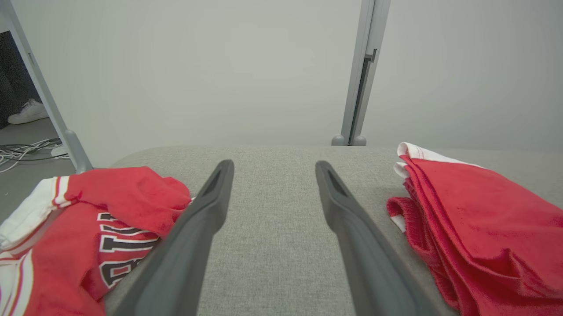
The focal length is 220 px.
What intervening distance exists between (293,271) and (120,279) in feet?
0.497

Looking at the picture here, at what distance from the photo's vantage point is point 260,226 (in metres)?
0.230

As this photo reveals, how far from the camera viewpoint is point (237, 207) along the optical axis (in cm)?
25.4

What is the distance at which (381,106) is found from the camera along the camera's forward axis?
64.4cm

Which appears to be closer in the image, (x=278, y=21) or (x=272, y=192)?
(x=272, y=192)

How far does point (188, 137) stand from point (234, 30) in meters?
0.378

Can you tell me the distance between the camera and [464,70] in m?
0.570

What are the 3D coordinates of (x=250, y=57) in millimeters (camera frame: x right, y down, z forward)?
(-83, -262, 590)

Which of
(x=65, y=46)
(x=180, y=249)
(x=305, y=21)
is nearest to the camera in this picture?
(x=180, y=249)

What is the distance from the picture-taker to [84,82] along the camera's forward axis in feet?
2.126

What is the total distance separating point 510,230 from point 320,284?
6.11 inches

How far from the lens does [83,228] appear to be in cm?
16.9

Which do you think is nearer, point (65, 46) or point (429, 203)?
point (429, 203)

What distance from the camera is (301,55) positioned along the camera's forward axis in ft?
1.906

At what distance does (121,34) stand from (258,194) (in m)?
0.634

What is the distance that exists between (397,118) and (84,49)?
0.954 m

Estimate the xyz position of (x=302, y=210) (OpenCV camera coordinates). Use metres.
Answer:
(0.026, 0.068, 0.248)

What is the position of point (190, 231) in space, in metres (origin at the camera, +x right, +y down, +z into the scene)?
(-0.029, 0.026, 0.068)

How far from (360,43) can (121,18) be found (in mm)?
640

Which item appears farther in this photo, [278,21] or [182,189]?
[278,21]

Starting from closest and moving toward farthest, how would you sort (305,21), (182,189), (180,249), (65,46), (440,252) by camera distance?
1. (180,249)
2. (440,252)
3. (182,189)
4. (305,21)
5. (65,46)

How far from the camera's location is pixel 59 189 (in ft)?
0.731

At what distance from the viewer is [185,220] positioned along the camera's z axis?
71mm
